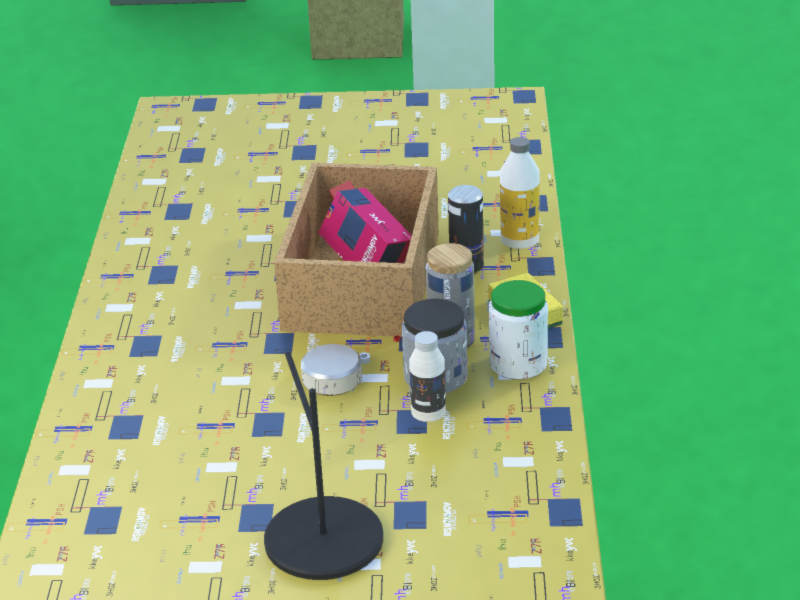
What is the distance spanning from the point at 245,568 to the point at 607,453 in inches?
67.66

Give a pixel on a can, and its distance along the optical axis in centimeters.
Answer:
(467, 221), 262.1 centimeters

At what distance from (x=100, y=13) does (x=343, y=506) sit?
391.5 centimetres

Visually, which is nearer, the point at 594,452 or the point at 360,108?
the point at 360,108

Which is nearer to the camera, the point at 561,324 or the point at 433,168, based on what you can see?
the point at 561,324

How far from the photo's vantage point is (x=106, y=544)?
7.149ft

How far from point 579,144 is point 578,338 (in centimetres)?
97.2

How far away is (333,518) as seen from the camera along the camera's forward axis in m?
2.18

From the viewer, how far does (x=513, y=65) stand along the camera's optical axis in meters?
5.36

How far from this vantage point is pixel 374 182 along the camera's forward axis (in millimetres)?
2741

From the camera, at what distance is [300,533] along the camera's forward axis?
7.092 feet

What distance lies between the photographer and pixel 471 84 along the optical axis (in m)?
4.44

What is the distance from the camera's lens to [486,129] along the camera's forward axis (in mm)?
3082

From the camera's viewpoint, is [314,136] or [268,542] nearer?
[268,542]

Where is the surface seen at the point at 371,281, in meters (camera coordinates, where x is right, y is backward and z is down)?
(-0.041, -2.497, -0.027)

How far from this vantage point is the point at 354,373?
2421mm

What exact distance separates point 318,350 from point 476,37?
2.07 meters

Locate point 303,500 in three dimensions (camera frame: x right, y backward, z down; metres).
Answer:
(-0.123, -2.215, 0.256)
